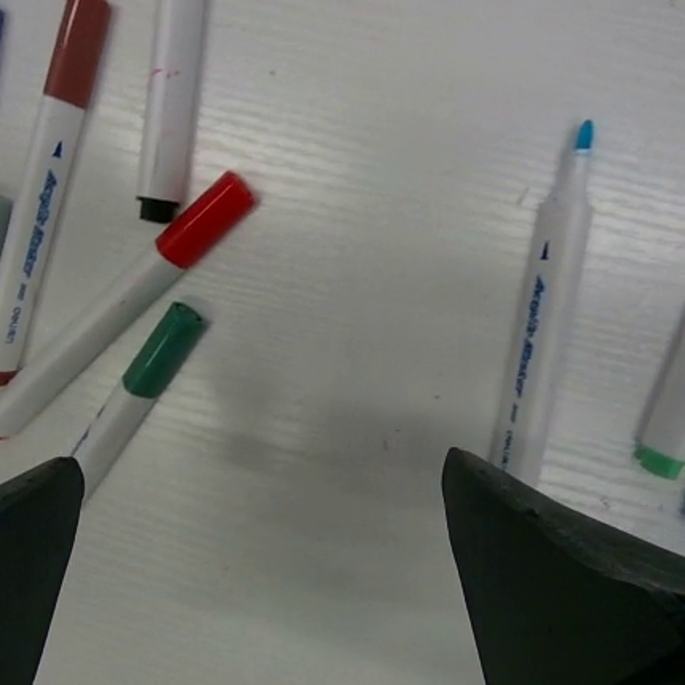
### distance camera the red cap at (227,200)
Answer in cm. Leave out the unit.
17.7

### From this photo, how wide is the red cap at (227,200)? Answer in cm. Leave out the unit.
1.2

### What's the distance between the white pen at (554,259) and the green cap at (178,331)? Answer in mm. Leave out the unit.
108

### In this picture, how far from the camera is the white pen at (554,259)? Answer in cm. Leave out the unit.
16.8

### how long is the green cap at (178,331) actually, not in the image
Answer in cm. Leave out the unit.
3.2

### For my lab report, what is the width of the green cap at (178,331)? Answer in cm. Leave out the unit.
1.2

